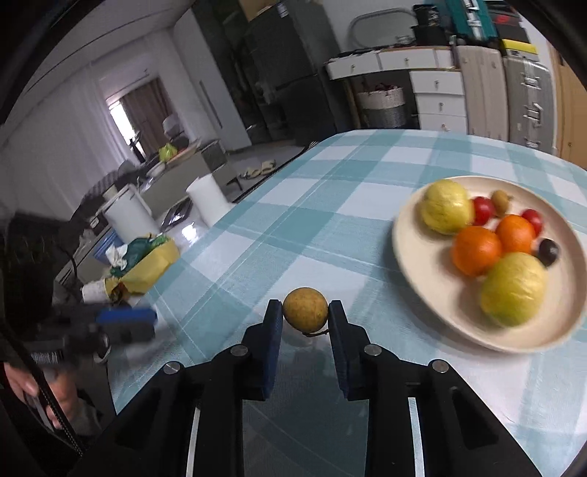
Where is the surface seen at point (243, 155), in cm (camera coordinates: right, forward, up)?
(-85.1, 286.9, 137.1)

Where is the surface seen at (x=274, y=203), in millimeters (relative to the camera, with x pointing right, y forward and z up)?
(-47, 353, 81)

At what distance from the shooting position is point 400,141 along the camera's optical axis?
1.386ft

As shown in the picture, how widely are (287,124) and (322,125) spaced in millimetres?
589

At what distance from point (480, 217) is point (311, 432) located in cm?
24.2

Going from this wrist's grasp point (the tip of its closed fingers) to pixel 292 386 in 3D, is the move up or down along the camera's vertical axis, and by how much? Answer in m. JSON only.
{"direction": "down", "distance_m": 0.062}

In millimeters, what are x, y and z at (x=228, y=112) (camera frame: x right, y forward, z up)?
(-1101, 2688, 2061)

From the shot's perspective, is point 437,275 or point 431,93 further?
point 431,93

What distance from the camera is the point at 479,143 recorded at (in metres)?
0.342

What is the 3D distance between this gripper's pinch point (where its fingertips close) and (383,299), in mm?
82

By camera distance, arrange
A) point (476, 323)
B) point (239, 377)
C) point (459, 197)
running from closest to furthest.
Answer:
point (239, 377) < point (476, 323) < point (459, 197)

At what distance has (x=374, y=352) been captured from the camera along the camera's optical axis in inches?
3.09

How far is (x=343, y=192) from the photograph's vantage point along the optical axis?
320 mm

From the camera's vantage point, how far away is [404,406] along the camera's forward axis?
0.050 meters

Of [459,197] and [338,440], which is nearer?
[338,440]

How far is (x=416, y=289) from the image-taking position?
0.148 meters

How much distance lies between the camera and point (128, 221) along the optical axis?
2.127 ft

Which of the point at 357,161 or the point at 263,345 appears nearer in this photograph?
the point at 263,345

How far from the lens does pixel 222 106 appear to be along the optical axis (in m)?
2.658

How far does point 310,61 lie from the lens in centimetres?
145.2

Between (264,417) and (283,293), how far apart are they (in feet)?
0.384

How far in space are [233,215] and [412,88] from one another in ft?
5.857

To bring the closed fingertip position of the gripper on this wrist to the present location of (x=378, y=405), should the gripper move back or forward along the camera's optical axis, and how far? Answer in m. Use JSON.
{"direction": "back", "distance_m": 0.076}

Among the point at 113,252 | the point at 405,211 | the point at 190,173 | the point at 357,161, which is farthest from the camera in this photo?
the point at 190,173

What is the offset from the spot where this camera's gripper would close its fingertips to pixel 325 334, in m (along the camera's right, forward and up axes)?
(0.016, 0.043, -0.028)

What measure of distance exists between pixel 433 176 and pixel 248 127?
3.139 m

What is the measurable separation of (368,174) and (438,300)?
9.81 inches
